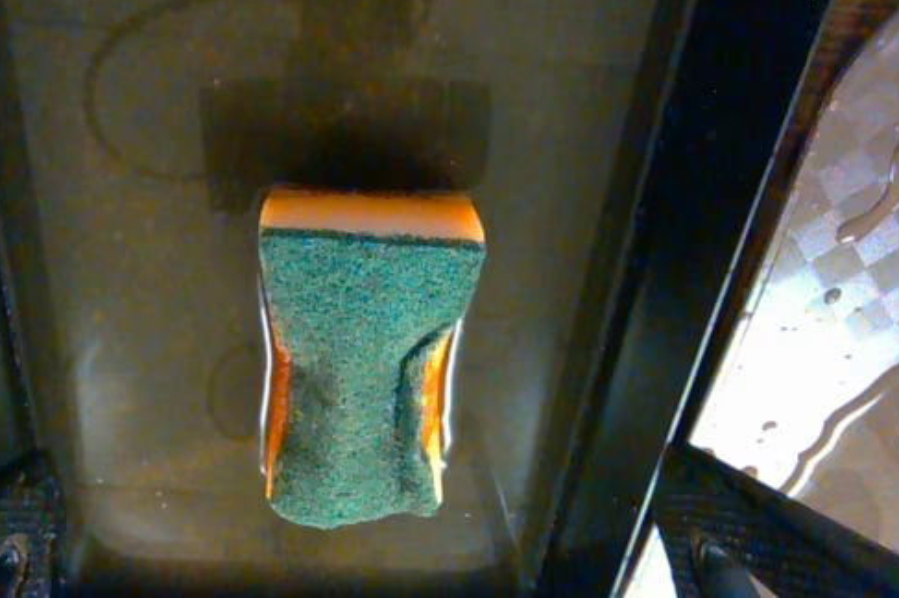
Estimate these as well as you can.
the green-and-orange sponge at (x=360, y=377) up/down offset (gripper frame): down: 2.0 cm
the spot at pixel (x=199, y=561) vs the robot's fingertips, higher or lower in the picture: lower
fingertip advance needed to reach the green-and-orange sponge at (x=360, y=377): 5.4 cm
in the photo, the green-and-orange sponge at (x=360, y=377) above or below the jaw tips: above
